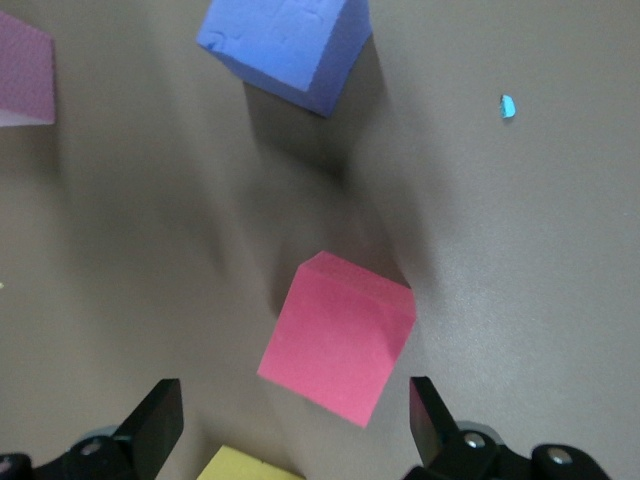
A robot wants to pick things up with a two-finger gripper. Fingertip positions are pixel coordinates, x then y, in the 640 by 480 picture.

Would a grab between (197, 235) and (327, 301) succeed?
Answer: No

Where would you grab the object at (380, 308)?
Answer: [[275, 296], [411, 359]]

